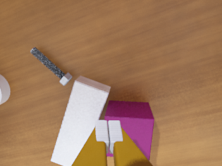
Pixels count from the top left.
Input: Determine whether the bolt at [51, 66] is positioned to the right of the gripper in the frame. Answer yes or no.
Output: no
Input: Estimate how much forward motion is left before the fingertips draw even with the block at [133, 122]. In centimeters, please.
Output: 4.1 cm along the approach axis.
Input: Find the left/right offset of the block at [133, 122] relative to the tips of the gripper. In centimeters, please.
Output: It comes to 3.1 cm right.
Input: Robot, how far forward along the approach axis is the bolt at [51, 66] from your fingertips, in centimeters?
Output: That'd be 10.6 cm.
